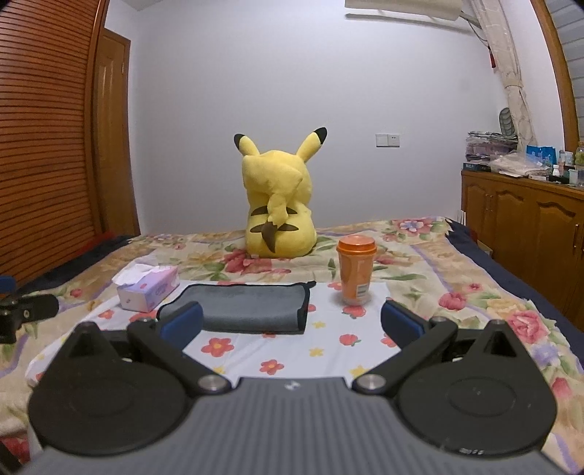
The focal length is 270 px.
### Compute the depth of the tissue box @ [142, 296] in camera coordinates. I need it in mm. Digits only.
518

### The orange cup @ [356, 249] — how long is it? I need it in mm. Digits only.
144

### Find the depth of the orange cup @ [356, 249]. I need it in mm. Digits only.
509

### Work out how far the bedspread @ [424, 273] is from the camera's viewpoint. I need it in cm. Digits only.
69.4

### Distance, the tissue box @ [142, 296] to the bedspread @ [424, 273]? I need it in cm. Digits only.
72.0

